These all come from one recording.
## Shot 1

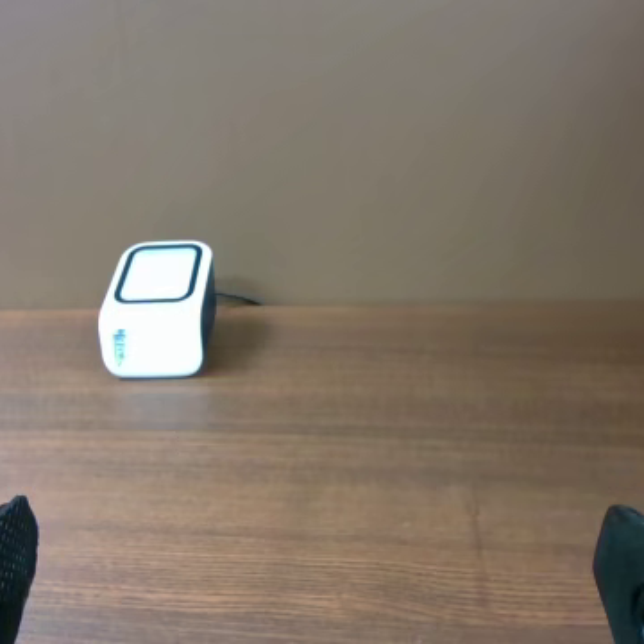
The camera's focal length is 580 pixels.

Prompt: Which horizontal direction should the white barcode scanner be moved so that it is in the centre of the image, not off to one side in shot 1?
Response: right

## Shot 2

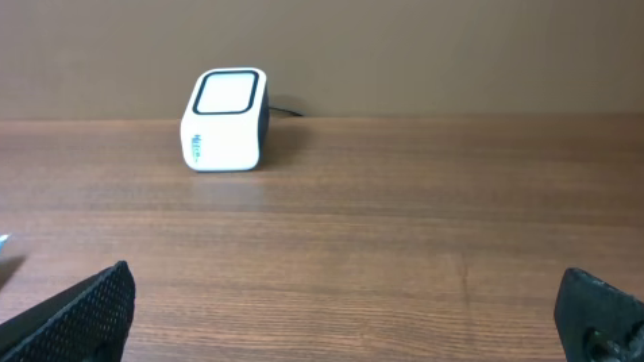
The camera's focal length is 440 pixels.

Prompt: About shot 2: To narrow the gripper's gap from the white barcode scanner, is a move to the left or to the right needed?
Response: left

